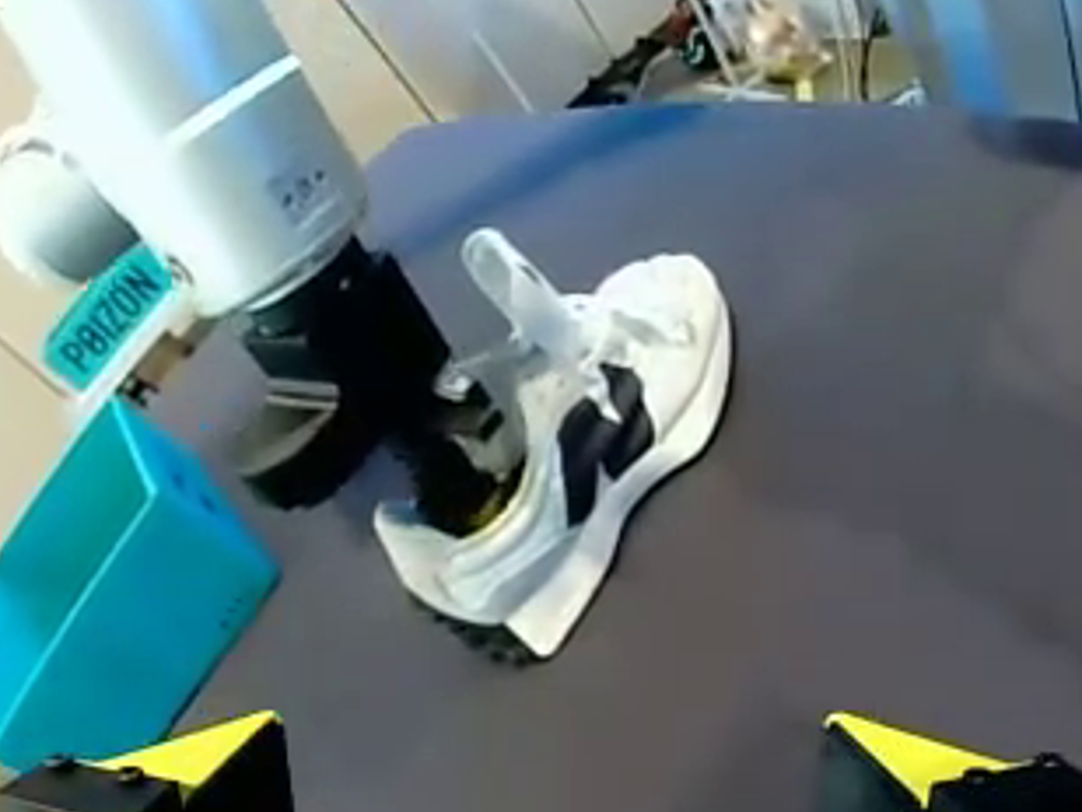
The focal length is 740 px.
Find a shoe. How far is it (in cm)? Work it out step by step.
Position in the image: (614, 376)
Edge pixels: (489, 649), (610, 276)
Size in the image = sqrt((610 - 489)^2 + (649 - 276)^2) = 392 px
Real size ≈ 23.9 cm
Distance = focal length * real size / size in the image = 740 * 23.9 / 392 = 45.1 cm
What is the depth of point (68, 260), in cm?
34.0
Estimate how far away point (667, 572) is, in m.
0.417
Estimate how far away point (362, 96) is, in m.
2.178
